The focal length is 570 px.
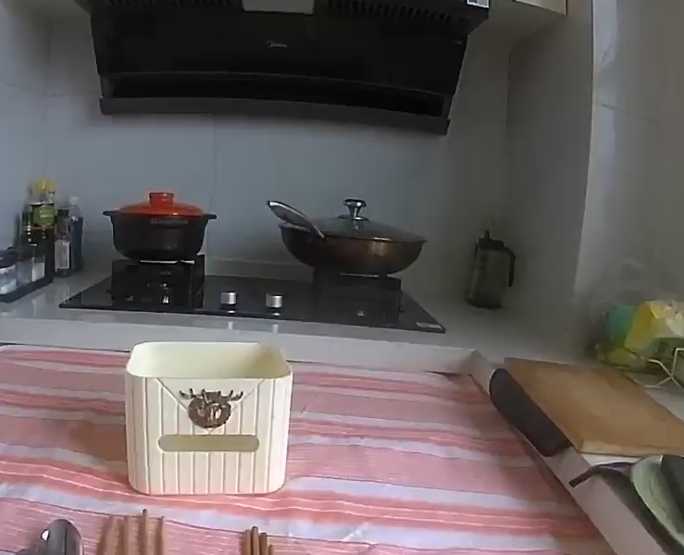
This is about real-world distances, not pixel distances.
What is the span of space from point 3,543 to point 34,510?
0.058m

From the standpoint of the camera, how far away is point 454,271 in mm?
1572

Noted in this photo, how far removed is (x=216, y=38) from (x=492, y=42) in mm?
756

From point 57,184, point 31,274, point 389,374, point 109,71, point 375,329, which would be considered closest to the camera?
point 389,374

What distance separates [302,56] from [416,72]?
275mm

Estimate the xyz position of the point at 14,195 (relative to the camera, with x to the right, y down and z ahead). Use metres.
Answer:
(-0.806, -0.242, 1.258)

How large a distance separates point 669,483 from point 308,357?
0.631 m

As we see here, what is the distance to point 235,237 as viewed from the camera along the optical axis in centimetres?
151.4

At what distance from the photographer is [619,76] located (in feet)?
3.417

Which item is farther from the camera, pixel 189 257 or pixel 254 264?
pixel 254 264

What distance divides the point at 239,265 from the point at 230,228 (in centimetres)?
10.3

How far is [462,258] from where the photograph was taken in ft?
5.150

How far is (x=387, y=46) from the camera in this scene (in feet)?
4.269

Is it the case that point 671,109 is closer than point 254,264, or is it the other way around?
point 671,109

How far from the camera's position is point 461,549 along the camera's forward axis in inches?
18.76

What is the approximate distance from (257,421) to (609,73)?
100.3 centimetres

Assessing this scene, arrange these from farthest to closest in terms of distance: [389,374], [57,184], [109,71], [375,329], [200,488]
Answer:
[57,184]
[109,71]
[375,329]
[389,374]
[200,488]

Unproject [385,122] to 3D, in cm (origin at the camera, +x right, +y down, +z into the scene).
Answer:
(11.8, -40.5, 144.2)

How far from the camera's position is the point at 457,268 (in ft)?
5.158

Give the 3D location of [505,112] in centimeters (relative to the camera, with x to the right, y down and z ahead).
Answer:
(46.6, -48.0, 152.7)

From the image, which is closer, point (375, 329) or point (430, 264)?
point (375, 329)

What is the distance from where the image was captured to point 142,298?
1.145 m

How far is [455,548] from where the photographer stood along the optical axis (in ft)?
1.571
